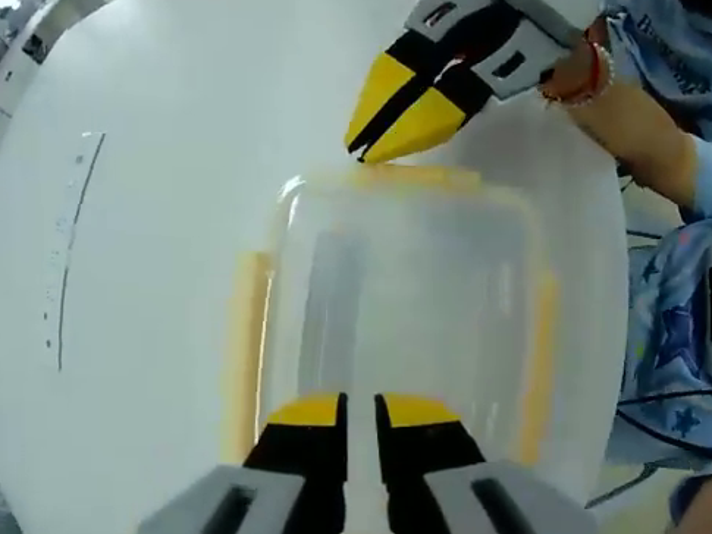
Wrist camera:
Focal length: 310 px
1. In three-dimensional space, how far apart are pixel (207, 355) and pixel (391, 176)?
19.5 centimeters
2. For this image, is pixel (592, 358) less than 40 centimeters away from the camera? (yes/no)
Yes
3. Less than 9 centimeters between the lens and pixel (207, 355)? (yes/no)
No
4. How far would I have to move to get from pixel (582, 151) to pixel (590, 366) in a straight line?
18.8 centimeters
5. Depth of pixel (391, 176) from the viewer?
22.2 centimeters
